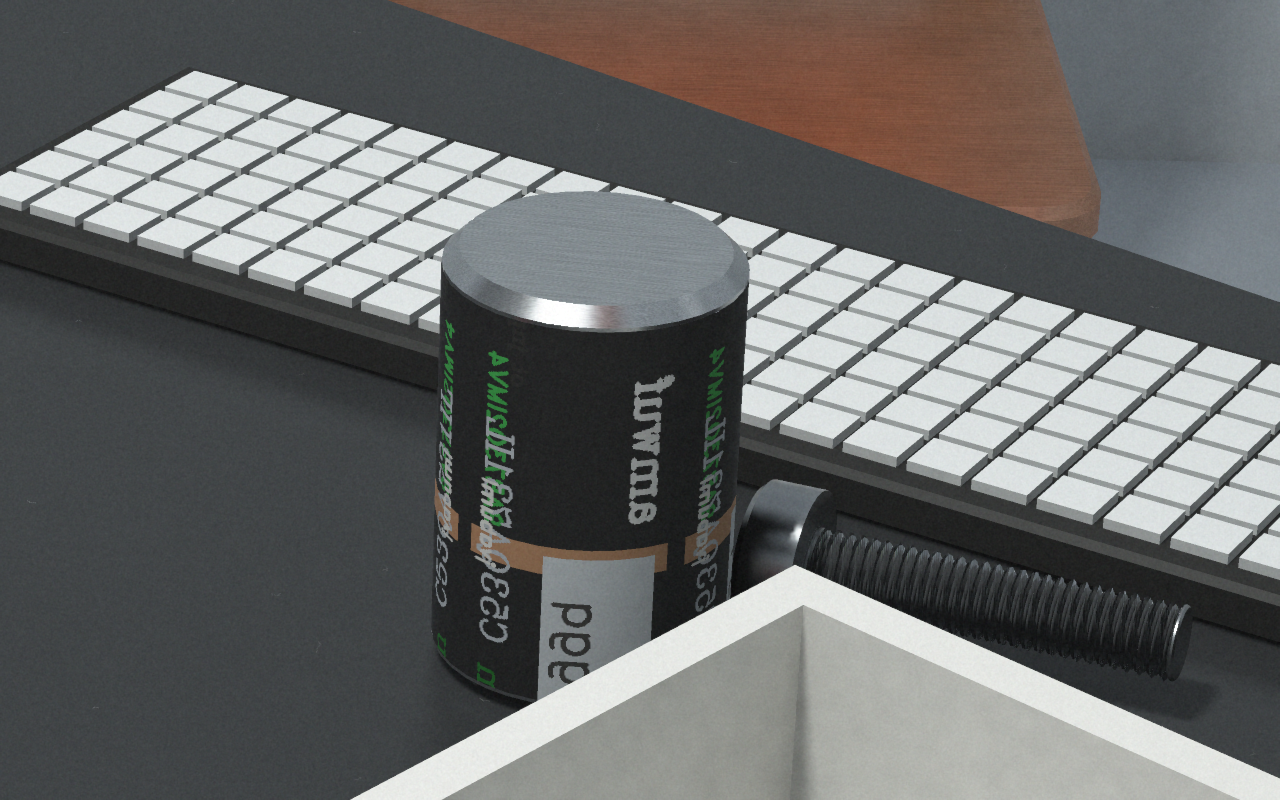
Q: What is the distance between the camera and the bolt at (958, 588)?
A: 115.5cm
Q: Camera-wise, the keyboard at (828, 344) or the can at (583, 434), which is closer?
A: the can
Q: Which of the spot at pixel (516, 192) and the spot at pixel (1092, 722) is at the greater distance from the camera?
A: the spot at pixel (516, 192)
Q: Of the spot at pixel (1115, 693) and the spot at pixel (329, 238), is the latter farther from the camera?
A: yep
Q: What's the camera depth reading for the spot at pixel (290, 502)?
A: 123.0cm
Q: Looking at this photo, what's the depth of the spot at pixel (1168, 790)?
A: 98.2cm
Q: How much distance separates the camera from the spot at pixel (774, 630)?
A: 103.1cm
